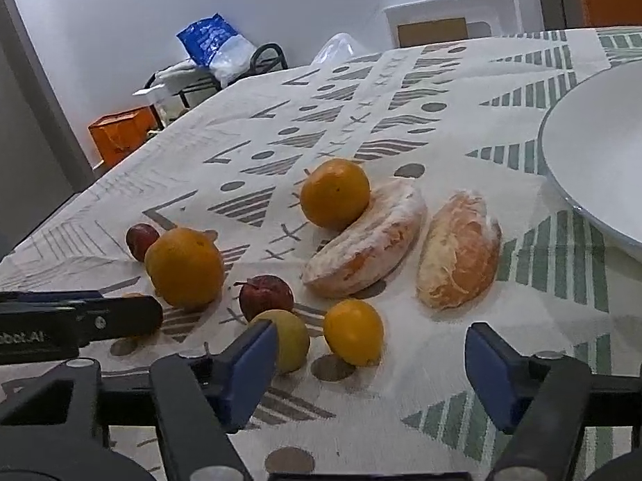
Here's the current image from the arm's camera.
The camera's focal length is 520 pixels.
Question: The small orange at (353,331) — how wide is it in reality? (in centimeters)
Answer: 2.4 cm

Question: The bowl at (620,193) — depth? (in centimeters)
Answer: 23.1 cm

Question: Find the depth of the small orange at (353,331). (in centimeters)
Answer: 19.5 cm

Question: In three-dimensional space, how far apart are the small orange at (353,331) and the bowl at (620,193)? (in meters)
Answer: 0.143 m

